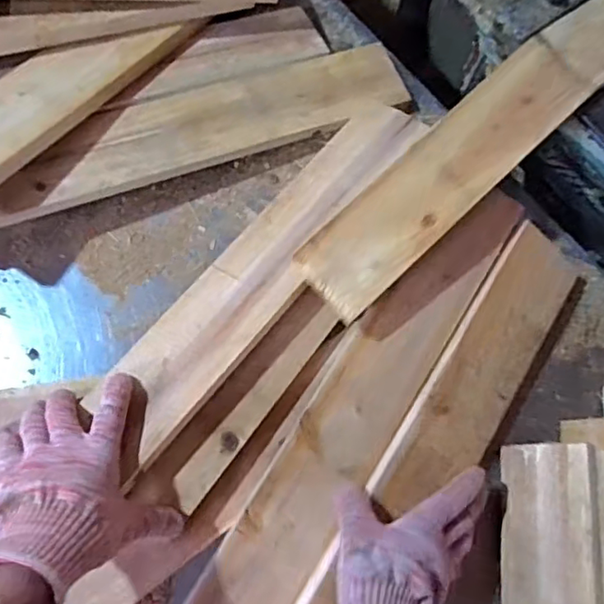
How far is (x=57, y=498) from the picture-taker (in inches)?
15.70

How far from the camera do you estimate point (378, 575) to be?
0.434 meters

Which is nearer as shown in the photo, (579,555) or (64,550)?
(64,550)

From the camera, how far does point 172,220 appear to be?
625 mm

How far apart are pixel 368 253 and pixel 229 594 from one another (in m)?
0.313

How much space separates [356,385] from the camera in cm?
54.6

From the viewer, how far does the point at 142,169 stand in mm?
604

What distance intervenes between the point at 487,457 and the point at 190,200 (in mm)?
394

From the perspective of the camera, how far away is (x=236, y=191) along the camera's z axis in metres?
0.649

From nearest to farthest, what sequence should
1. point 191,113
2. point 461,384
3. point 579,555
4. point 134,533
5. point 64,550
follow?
1. point 64,550
2. point 134,533
3. point 579,555
4. point 461,384
5. point 191,113

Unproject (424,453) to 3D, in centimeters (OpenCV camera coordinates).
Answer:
(10.8, 13.6, 52.7)

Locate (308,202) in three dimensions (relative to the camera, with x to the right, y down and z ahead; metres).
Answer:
(0.005, -0.091, 0.570)

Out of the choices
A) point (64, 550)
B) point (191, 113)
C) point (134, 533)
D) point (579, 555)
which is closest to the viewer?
point (64, 550)

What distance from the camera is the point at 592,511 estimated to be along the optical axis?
494 millimetres

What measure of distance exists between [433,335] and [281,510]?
0.697 feet

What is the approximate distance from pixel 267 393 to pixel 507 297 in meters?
0.249

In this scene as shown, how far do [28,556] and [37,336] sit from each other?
10.34 inches

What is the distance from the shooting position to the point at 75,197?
1.900 ft

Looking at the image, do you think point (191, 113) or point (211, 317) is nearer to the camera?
point (211, 317)

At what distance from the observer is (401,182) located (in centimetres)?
55.4

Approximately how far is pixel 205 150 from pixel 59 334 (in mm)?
237

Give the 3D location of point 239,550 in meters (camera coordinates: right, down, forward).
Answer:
(-0.053, 0.211, 0.491)
